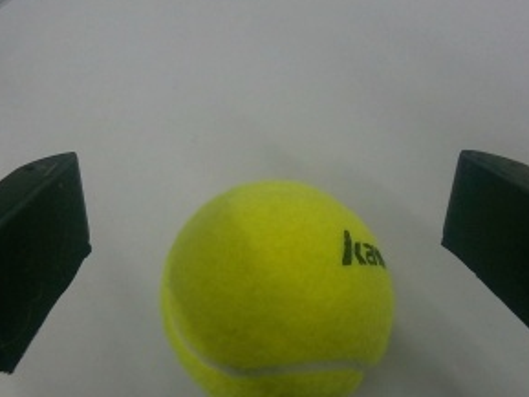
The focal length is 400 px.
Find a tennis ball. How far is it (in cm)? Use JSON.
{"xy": [277, 300], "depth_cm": 8.7}
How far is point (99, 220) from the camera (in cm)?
18.1
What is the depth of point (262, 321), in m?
0.09
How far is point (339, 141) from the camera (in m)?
0.17
